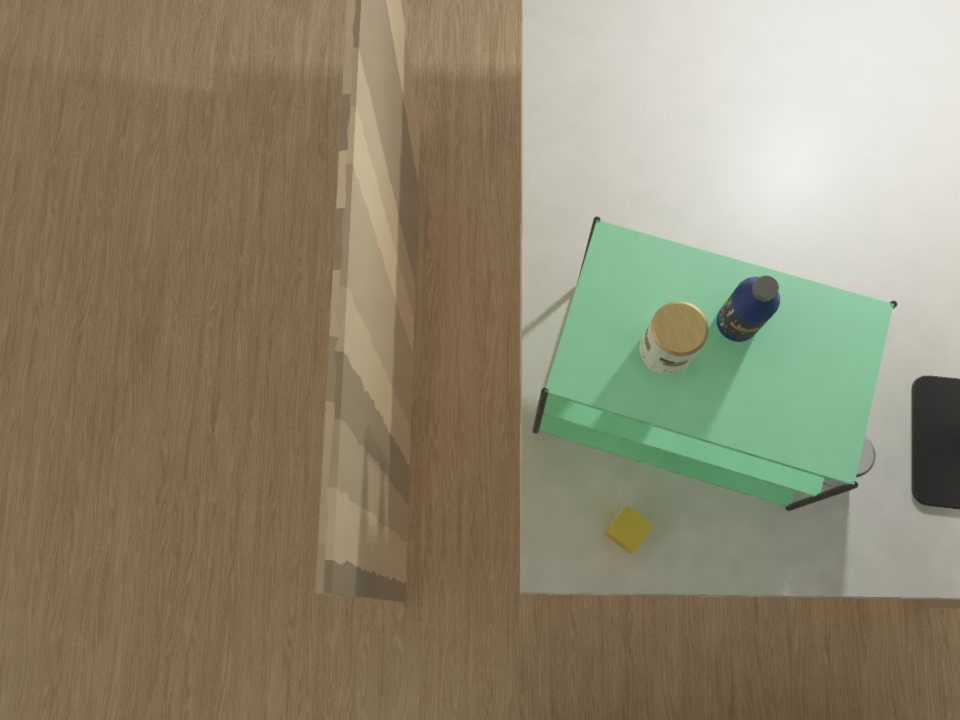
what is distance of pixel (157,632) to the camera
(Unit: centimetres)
217
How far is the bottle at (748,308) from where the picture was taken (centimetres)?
125
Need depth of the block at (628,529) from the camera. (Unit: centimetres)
154
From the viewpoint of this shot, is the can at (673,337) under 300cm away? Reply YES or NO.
YES
